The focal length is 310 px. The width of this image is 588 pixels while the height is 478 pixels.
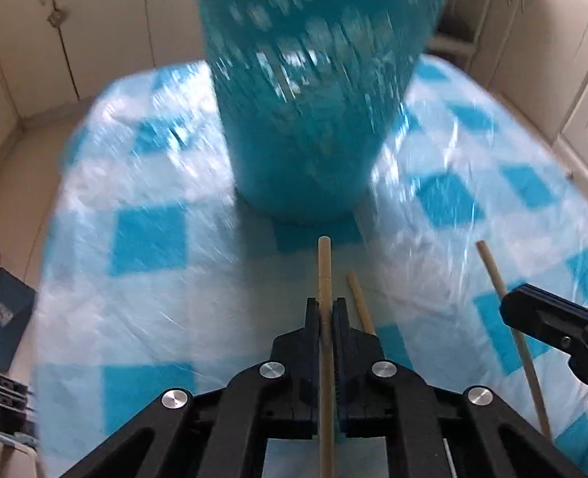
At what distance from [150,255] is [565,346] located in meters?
0.225

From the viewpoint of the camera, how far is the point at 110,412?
0.125 meters

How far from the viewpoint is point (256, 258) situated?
186mm

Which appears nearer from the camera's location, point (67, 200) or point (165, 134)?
point (67, 200)

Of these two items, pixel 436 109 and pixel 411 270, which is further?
pixel 436 109

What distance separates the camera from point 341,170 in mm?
168

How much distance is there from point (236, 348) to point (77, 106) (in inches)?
54.91

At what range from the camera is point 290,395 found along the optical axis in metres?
0.074

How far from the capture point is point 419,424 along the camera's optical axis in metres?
0.056

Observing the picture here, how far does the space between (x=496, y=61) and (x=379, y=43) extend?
1.023 m

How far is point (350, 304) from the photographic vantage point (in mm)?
173

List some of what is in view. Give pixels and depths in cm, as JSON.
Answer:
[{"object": "tall blue perforated plastic basket", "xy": [316, 96], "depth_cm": 12.4}, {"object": "blue-checked plastic tablecloth", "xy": [153, 305], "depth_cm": 16.4}, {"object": "thin wooden chopstick", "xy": [360, 302], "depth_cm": 17.1}]

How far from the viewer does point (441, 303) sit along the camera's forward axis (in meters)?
0.173

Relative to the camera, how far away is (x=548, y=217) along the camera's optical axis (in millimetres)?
220

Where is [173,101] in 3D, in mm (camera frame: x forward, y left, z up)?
(290, 130, 143)

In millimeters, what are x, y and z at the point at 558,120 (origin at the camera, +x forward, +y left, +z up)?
(568, -701, 314)

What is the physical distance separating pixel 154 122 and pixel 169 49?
37.19 inches

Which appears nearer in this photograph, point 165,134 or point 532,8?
point 165,134
